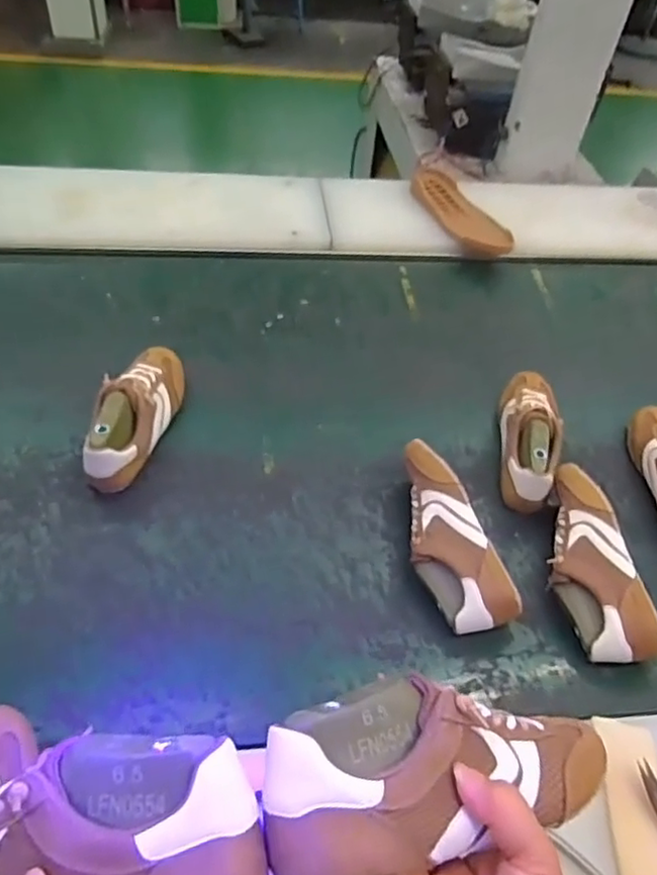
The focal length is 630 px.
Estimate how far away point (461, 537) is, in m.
0.712
